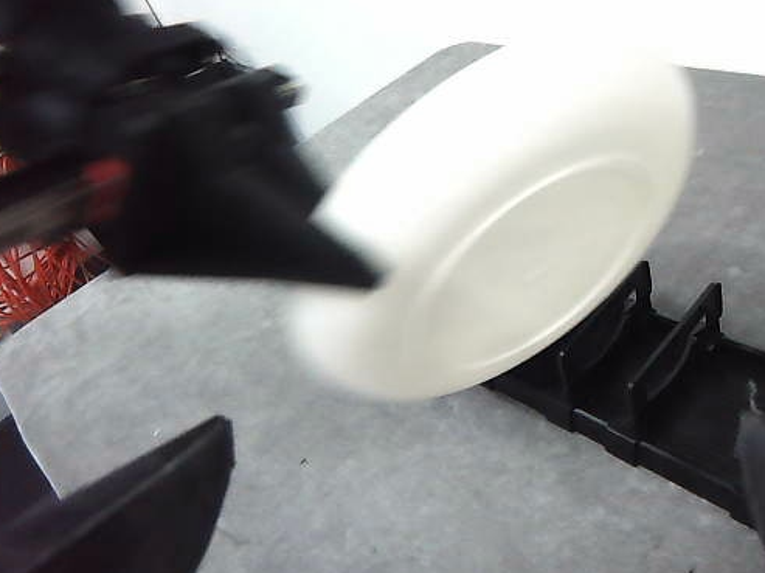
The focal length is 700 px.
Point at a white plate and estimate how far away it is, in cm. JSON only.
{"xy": [515, 193], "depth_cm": 25.5}
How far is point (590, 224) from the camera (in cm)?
29.9
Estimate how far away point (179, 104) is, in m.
0.216
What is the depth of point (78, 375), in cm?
72.4
